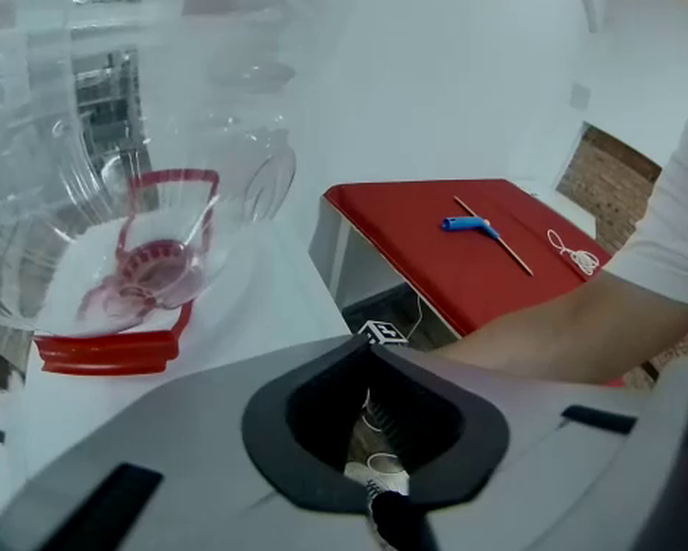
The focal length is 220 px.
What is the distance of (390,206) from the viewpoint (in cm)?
52.7

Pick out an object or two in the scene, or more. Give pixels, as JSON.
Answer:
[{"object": "bottle", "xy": [119, 76]}]

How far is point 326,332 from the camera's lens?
18.1 cm

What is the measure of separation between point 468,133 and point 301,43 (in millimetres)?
652

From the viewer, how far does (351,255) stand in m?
0.738

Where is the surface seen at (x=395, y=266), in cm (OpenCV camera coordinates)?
(9.9, -1.6, 42.1)

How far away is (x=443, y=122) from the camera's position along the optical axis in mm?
543

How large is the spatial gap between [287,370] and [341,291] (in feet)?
2.685

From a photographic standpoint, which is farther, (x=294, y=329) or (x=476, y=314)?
(x=476, y=314)

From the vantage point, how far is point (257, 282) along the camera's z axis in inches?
7.69

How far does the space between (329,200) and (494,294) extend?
0.440 meters

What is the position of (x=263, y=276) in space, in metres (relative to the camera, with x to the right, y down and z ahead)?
(-0.074, 0.002, 0.201)

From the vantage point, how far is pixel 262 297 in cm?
18.8

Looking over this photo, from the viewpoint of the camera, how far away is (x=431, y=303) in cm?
36.9

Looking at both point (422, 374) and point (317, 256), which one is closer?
point (422, 374)

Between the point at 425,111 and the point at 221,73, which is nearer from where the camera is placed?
the point at 221,73

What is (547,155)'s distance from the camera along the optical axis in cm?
105.9

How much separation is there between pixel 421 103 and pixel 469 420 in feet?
2.233
